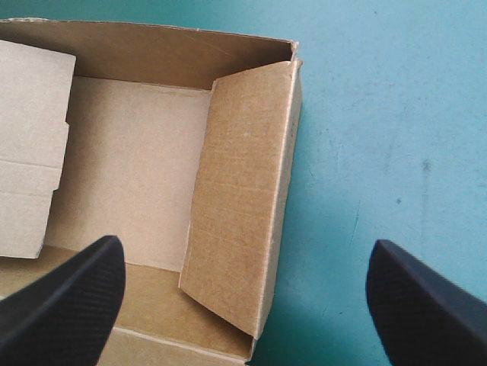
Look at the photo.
Q: How far must the jaws travel forward to reach the level of the box at pixel column 183, row 116?
[1] 6.6 in [2] 10.3 in
A: 2
Q: Lateral offset direction of the box at pixel column 183, row 116 relative to the TCP: left or right?
[1] right [2] left
A: 2
